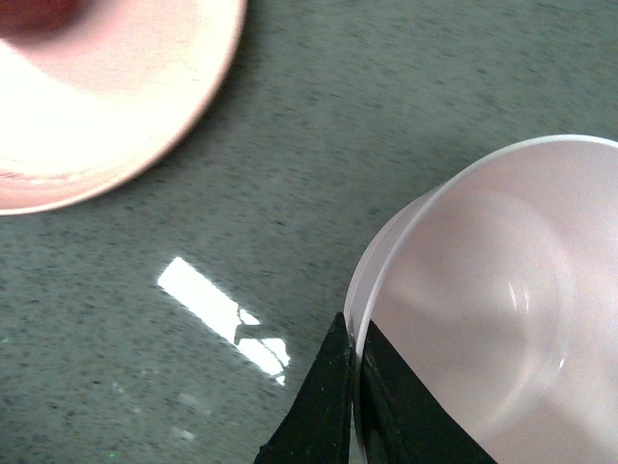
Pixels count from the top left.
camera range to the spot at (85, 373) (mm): 190
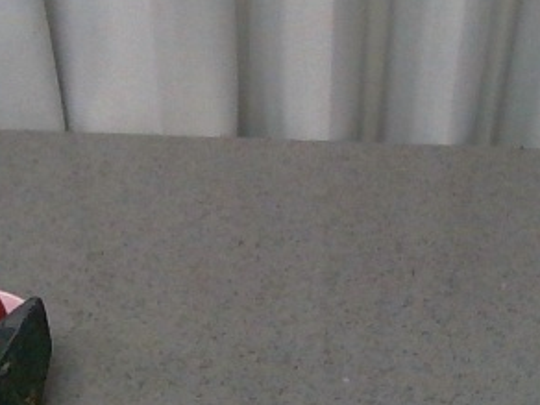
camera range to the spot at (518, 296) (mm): 540
